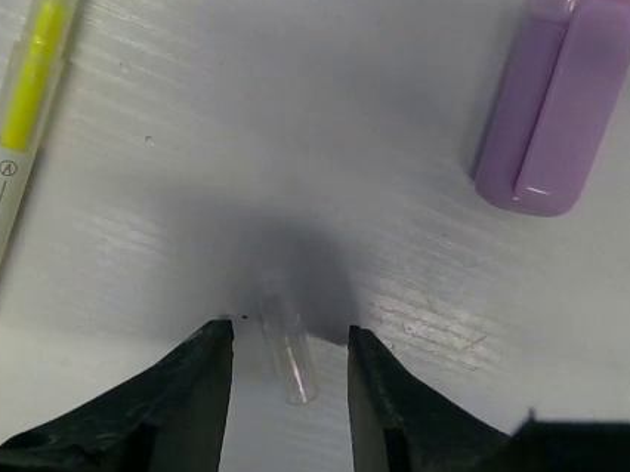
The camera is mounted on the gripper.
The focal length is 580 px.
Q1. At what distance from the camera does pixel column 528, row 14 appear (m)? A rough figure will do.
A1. 0.12 m

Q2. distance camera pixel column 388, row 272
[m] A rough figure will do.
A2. 0.15 m

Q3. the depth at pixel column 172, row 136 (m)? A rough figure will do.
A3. 0.13 m

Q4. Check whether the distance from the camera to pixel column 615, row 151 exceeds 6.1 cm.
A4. Yes

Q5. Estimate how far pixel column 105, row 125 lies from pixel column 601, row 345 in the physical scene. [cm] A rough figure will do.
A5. 14 cm

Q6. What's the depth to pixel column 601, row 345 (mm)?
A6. 160 mm

